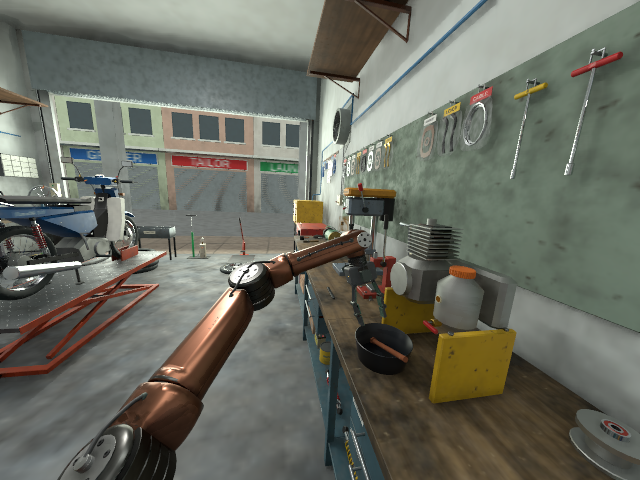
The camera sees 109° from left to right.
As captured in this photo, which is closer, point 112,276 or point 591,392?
point 591,392

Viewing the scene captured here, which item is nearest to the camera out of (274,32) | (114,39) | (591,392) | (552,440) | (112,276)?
(552,440)

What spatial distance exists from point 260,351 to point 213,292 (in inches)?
60.63

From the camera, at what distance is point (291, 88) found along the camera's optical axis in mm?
4681

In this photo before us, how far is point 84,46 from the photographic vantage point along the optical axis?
3.96 meters

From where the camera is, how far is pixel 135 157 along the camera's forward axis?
47.558 feet

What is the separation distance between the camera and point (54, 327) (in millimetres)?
2289

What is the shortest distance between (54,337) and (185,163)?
15.63m

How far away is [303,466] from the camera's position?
121.6 centimetres

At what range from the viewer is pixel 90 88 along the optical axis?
13.426 feet

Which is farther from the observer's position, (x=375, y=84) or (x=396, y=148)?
(x=375, y=84)

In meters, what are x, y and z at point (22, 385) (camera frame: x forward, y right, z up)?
(1.621, -2.121, -1.037)

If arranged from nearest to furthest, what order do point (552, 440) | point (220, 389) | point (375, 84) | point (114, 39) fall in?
1. point (552, 440)
2. point (220, 389)
3. point (375, 84)
4. point (114, 39)

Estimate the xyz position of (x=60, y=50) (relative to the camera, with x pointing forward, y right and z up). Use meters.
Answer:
(3.918, -4.472, 3.266)

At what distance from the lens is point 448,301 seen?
0.67 meters

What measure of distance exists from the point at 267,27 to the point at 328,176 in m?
2.49

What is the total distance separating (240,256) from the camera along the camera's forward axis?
199.69 inches

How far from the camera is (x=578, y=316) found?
2.302 feet

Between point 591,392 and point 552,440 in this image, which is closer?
point 552,440

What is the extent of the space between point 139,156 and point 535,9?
18.96 meters

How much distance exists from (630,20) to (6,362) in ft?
12.68

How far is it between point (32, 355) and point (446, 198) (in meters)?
3.39

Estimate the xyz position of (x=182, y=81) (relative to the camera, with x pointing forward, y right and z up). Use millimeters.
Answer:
(4321, -2613, 3012)
